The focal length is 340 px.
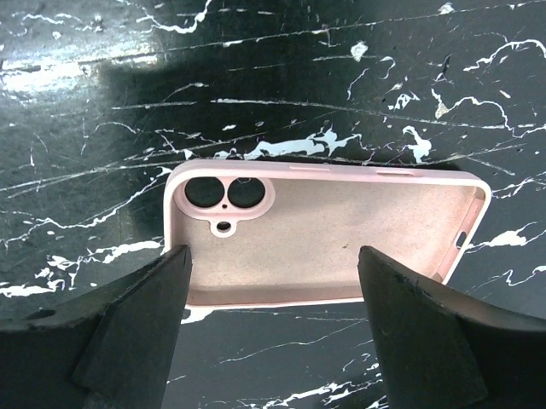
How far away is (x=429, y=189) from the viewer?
0.536ft

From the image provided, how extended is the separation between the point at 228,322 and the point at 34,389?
0.132 m

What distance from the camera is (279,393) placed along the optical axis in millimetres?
233

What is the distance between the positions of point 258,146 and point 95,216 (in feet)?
0.238

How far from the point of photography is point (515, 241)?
204mm

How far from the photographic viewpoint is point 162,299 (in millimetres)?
113

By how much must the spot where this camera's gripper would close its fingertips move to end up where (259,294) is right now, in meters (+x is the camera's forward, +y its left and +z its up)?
(0.028, 0.007, -0.026)

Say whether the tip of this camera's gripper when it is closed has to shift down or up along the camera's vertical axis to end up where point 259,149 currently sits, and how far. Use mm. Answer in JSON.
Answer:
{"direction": "up", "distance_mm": 43}

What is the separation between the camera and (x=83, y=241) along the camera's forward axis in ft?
0.463

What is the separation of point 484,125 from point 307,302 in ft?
0.411

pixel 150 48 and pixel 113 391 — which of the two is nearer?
pixel 113 391

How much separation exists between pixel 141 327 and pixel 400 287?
7.6 cm

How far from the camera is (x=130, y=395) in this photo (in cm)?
8.9

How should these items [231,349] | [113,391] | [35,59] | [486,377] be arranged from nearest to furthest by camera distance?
[486,377] < [113,391] < [35,59] < [231,349]

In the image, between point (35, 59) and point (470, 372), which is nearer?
point (470, 372)

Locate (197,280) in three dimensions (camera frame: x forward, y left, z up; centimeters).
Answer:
(16.5, 3.9, -3.6)

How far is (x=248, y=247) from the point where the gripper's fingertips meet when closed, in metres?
0.016

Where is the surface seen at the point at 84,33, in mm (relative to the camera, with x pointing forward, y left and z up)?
(104, 61, 55)

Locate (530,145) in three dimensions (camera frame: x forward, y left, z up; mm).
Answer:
(167, -129, 32)

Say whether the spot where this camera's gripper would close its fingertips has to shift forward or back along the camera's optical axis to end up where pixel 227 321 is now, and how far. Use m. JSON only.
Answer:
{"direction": "forward", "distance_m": 0.036}

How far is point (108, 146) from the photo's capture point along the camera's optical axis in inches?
4.87

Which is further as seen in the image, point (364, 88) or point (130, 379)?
point (364, 88)

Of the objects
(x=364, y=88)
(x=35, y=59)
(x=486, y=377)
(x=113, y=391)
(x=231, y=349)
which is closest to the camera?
(x=486, y=377)

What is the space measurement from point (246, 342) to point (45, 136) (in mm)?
147

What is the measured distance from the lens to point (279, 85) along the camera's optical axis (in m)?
0.126

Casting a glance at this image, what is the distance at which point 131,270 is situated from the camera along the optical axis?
0.154 metres
